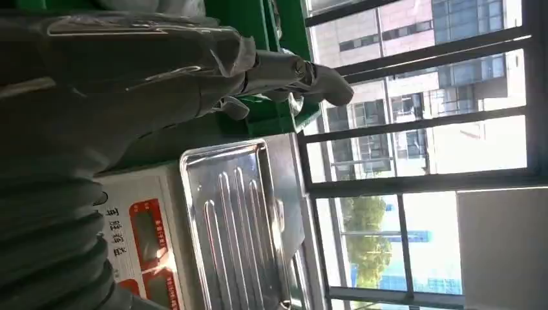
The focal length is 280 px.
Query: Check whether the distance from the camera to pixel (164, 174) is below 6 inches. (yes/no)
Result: No.
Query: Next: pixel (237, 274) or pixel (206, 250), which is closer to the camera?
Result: Pixel (206, 250).
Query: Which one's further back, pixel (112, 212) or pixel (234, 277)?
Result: Pixel (234, 277).
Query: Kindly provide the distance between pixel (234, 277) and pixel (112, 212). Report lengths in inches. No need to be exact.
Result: 8 inches.
